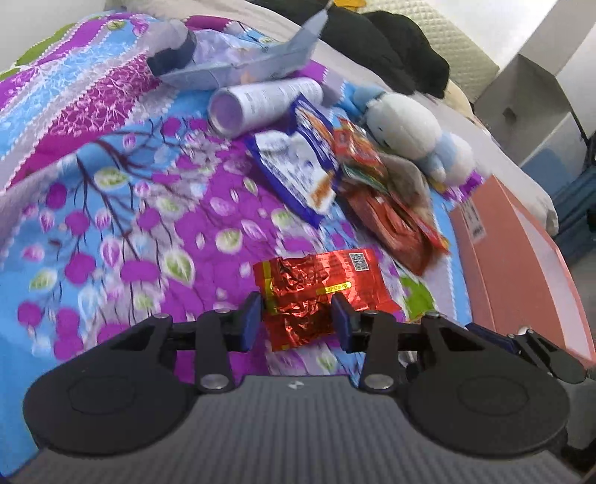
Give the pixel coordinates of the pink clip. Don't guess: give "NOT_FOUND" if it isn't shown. NOT_FOUND
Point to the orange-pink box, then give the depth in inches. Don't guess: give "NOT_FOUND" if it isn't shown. (522, 261), 10.4 inches
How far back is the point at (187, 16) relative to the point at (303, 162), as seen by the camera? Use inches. 3.4 inches.
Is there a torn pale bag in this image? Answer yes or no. Yes.
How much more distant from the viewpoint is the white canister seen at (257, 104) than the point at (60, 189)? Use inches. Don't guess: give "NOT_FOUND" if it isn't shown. 5.7 inches.
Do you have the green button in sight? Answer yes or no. No.
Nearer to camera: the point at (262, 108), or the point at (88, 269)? The point at (88, 269).
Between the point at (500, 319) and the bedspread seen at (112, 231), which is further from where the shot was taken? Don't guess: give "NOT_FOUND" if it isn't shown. The point at (500, 319).
